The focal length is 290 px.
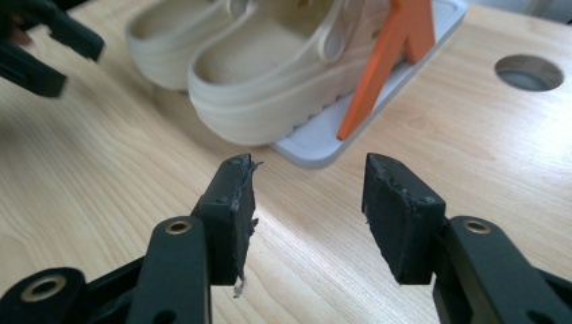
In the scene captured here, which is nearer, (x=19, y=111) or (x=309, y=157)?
(x=309, y=157)

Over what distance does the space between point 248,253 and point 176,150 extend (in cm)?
11.5

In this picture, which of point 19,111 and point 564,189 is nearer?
point 564,189

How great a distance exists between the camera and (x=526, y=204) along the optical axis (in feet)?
0.61

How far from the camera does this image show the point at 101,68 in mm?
342

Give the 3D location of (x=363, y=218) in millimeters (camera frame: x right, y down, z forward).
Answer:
(52, 38, 196)

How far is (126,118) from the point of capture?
28.5 cm

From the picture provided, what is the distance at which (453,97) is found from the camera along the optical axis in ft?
0.81

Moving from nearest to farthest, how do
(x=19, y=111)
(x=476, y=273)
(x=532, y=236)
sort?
(x=476, y=273)
(x=532, y=236)
(x=19, y=111)

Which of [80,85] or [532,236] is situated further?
[80,85]

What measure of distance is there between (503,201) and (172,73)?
0.889ft

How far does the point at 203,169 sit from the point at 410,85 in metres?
0.20

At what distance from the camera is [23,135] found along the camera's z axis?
0.29 meters

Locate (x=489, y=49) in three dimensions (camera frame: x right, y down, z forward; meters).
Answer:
(0.193, -0.106, 0.275)

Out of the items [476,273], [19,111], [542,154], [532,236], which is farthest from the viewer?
[19,111]

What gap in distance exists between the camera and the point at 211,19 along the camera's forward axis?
9.71 inches

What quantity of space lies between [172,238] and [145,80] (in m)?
0.30

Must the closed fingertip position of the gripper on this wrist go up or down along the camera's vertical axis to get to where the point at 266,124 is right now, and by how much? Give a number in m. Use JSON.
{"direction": "up", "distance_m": 0.033}

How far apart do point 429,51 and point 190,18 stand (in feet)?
0.77

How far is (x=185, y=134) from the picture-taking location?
26.2cm

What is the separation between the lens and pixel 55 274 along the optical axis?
0.06 meters

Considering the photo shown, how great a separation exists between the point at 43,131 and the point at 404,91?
0.35 m

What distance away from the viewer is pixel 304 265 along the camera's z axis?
0.18 meters

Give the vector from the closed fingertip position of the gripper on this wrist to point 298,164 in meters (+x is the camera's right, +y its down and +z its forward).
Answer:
(0.001, -0.005, 0.111)

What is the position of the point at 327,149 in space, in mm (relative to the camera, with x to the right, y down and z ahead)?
(31, -9, 217)

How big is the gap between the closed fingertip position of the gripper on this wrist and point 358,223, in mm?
97

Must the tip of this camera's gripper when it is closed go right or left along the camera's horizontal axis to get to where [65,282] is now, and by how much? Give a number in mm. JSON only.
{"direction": "left", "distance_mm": 50}
